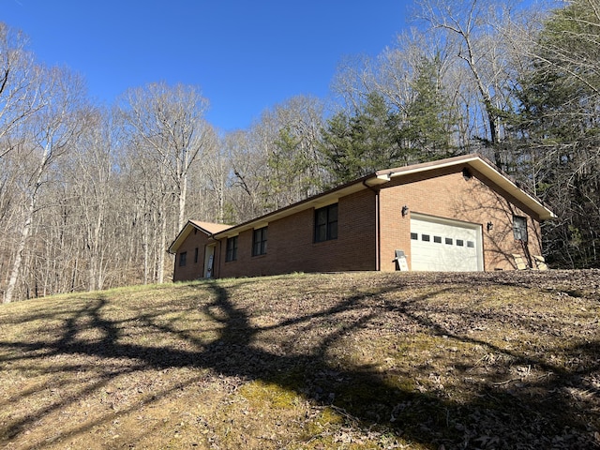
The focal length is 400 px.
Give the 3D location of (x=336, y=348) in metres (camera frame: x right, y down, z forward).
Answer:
(0.44, 1.51, 4.96)

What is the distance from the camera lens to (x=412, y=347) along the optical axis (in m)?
4.62

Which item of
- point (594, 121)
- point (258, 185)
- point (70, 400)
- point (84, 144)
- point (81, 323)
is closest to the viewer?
point (70, 400)

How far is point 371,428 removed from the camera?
3229mm

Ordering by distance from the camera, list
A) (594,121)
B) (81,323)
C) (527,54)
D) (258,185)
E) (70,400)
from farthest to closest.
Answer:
(258,185) > (594,121) > (527,54) > (81,323) > (70,400)

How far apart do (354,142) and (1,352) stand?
2278 centimetres

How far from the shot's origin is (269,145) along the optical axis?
34.3m

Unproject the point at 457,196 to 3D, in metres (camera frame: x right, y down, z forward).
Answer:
(5.77, -1.05, 14.76)

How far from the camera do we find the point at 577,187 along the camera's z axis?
58.7ft

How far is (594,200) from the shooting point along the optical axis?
1770 centimetres

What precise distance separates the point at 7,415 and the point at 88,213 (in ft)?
90.6

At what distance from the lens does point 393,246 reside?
12.5 meters

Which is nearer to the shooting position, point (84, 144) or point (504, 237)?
point (504, 237)

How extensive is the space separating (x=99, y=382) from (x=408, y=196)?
10612 mm

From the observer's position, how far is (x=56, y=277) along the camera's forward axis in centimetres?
2952

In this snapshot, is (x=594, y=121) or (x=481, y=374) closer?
(x=481, y=374)

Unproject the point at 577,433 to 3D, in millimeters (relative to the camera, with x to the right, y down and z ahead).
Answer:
(1961, 1471, 2848)

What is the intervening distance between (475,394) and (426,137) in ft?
73.8

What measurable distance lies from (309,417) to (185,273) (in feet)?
79.8

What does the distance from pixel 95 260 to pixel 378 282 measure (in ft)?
81.3

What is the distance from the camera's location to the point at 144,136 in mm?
28609

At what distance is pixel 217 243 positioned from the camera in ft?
74.7

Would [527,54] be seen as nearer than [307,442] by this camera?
No
